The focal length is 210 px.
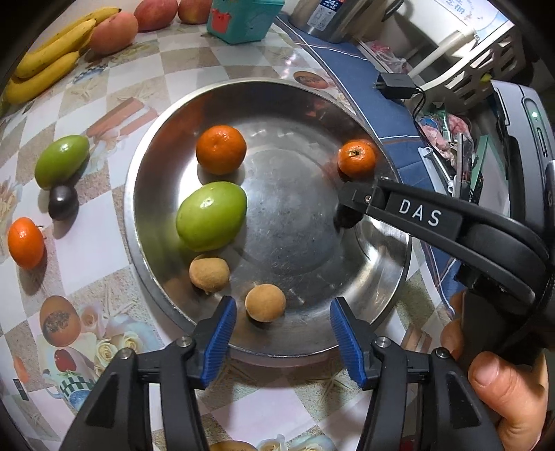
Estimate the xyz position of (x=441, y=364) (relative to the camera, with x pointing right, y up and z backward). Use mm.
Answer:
(61, -46, -54)

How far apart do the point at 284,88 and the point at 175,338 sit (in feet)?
0.74

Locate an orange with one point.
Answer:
[25,243]

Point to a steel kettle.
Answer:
(332, 17)

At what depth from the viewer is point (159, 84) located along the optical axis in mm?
144

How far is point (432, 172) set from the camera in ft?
0.94

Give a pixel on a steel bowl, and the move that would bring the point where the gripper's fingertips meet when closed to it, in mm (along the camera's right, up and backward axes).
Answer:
(145, 243), offset (-77, 36, 26)

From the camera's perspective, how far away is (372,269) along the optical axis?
183 millimetres

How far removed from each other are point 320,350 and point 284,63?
1.066ft

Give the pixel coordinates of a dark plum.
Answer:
[63,207]

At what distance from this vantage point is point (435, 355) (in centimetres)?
6.0

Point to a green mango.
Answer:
(61, 160)

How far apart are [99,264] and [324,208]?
19.0 centimetres

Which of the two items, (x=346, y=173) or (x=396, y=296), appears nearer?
(x=396, y=296)

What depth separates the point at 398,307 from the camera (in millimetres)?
198

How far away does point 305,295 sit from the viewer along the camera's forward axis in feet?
0.54

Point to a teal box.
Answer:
[242,17]

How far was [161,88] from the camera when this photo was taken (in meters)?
0.14

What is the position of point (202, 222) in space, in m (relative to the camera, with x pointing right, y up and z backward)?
(-0.044, 0.012, -0.114)

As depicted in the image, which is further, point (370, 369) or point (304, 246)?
point (304, 246)

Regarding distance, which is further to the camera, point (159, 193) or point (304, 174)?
point (304, 174)

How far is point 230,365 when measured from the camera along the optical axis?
0.13 meters

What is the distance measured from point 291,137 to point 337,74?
0.19m
